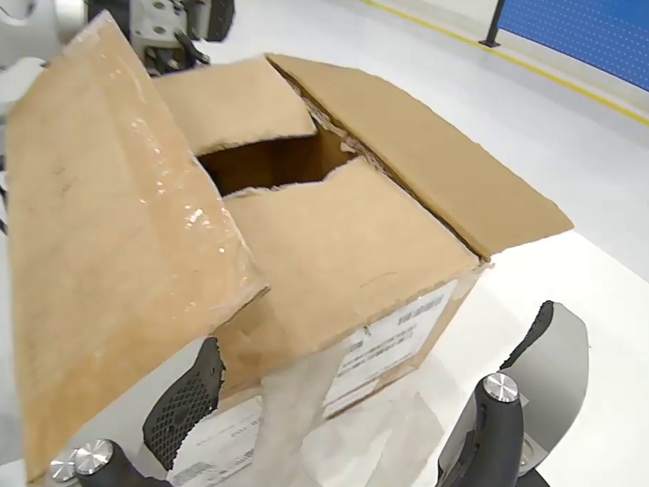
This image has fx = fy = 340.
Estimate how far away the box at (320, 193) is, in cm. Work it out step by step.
True size ≈ 33.4 cm
Edges: (11, 259), (491, 157)
Size in the image = sqrt((491 - 11)^2 + (259 - 157)^2) = 491 px
Distance from the camera = focal length * true size / size in the image = 340 * 33.4 / 491 = 23.1 cm
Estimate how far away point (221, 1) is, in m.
0.373
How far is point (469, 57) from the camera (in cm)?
238.1
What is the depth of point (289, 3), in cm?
287.7
